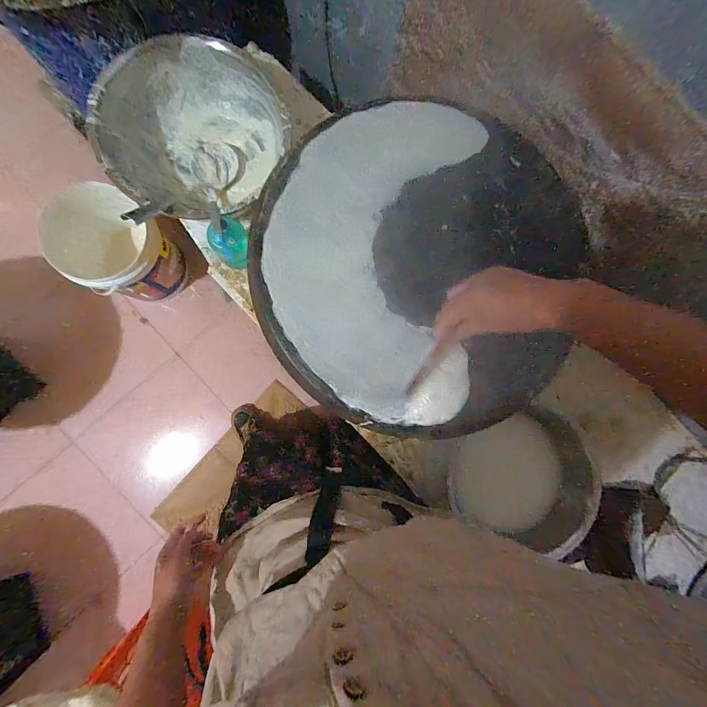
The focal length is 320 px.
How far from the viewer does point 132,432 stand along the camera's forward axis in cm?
139.6

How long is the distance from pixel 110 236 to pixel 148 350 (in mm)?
449

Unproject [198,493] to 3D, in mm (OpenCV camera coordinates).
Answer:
(-588, 530, 1214)

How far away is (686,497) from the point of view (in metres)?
0.305

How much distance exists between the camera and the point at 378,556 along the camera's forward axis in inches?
12.64

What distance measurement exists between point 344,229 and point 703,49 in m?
0.492

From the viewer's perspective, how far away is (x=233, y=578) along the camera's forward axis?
0.457 metres

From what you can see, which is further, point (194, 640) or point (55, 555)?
point (55, 555)

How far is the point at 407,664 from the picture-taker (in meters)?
0.190

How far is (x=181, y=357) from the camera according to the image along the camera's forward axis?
138.5cm

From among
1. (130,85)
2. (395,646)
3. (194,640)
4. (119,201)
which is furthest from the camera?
(119,201)

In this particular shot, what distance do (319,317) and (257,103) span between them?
61.1 cm

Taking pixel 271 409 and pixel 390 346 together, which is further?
pixel 271 409

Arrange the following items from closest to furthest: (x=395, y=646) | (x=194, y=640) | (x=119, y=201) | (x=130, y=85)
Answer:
(x=395, y=646), (x=194, y=640), (x=130, y=85), (x=119, y=201)

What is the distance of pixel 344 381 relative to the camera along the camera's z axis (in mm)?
483

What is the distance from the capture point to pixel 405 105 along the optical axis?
1.740 feet

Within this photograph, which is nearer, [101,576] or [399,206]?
[399,206]

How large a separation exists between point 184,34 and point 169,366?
1112 millimetres

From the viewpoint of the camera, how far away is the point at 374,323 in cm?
48.5

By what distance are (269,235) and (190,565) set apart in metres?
0.514

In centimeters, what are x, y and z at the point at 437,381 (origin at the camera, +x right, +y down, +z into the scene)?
(12.3, 4.1, 46.7)

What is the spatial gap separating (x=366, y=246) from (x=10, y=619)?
5.386 ft

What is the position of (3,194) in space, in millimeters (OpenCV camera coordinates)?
(-1584, -720, 1449)
